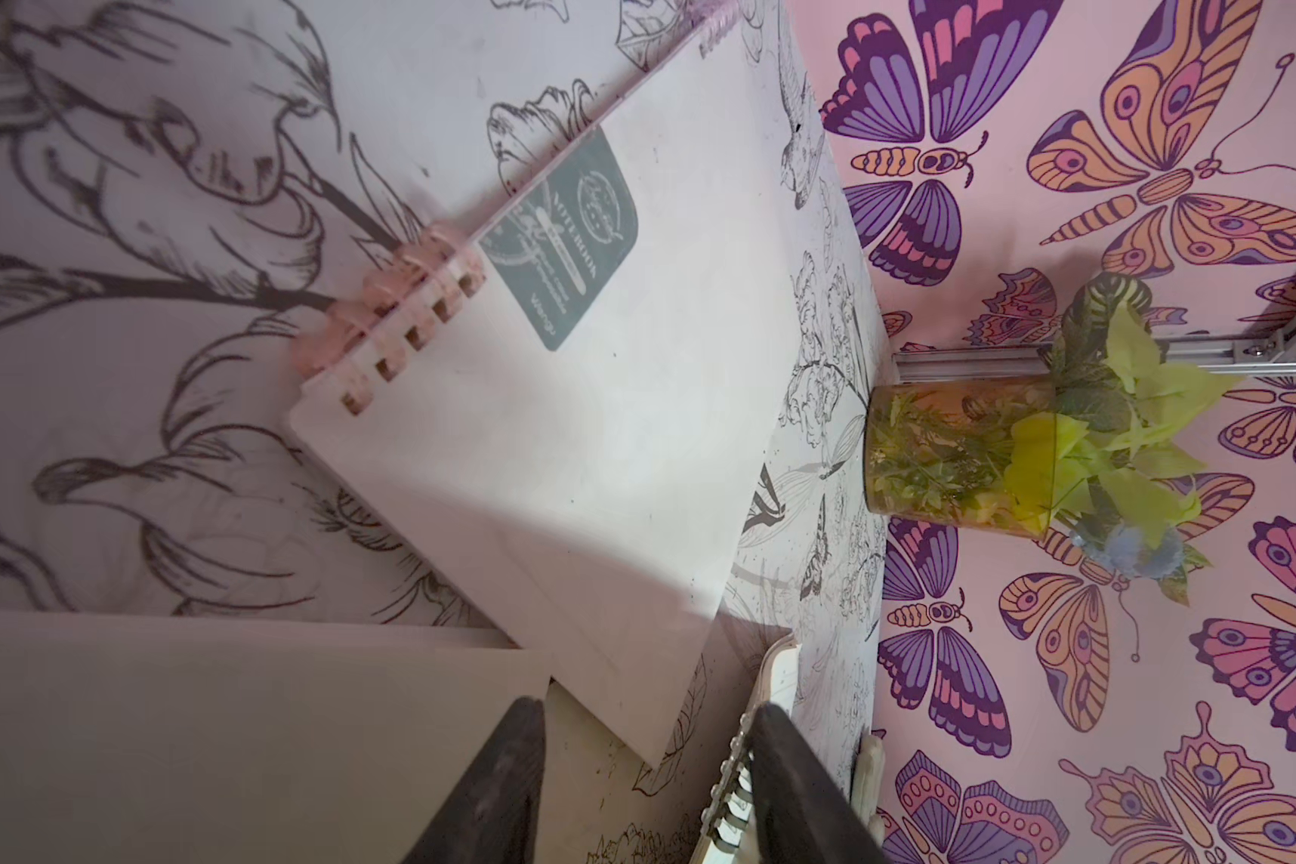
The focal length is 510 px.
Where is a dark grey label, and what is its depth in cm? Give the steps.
Position in the image: (558, 247)
Endpoints: (527, 192), (610, 274)
Apparent span = sqrt((610 - 527)**2 + (274 - 192)**2) = 117 px
Real span ~ 3.4 cm
Distance = focal length * real span / apparent span = 510 * 3.4 / 117 = 14.8 cm
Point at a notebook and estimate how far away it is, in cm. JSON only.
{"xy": [543, 410], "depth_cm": 14.1}
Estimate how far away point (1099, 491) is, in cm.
44.5
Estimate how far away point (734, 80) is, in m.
0.249
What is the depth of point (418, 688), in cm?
12.0
